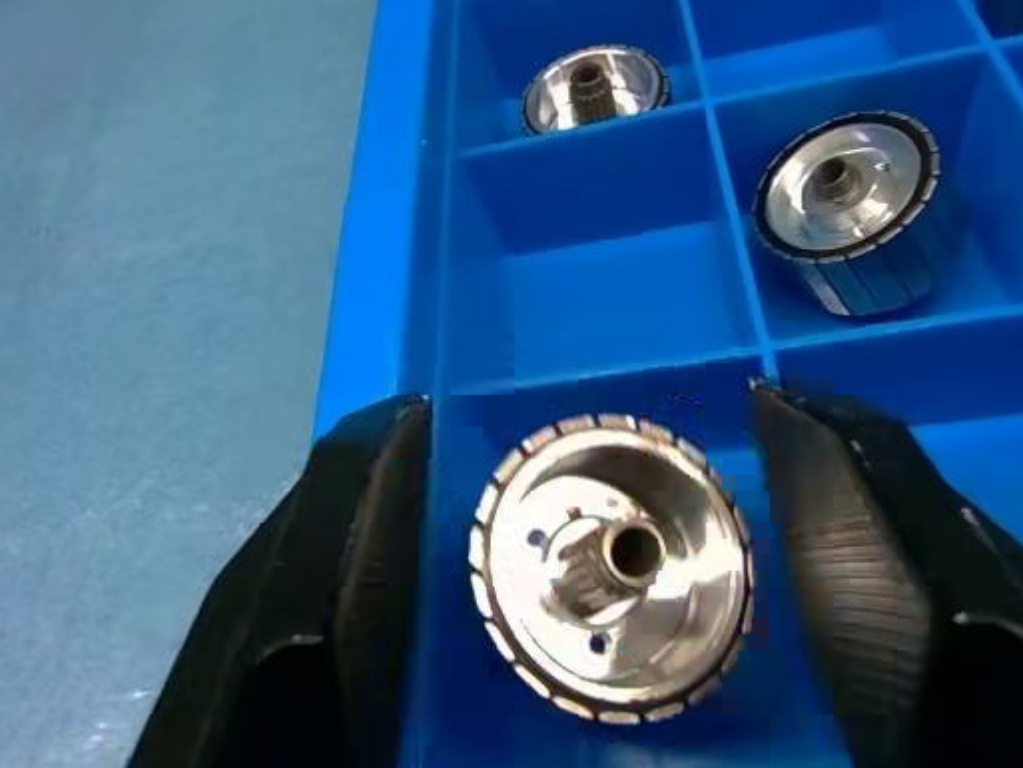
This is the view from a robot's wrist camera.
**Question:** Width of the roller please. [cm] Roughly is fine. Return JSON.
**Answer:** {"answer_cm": 4}

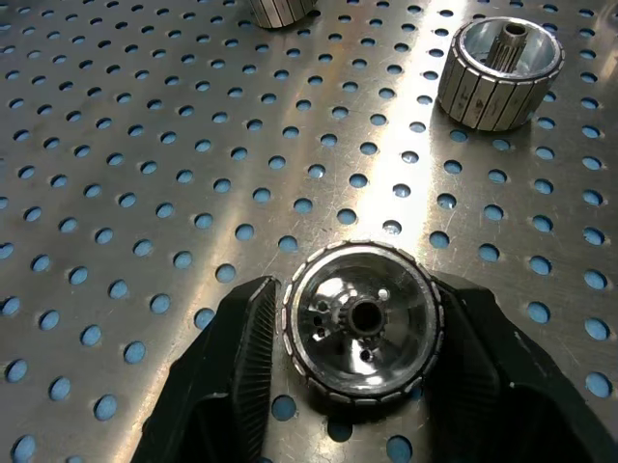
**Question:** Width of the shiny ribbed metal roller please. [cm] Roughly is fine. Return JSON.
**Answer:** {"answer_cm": 4}

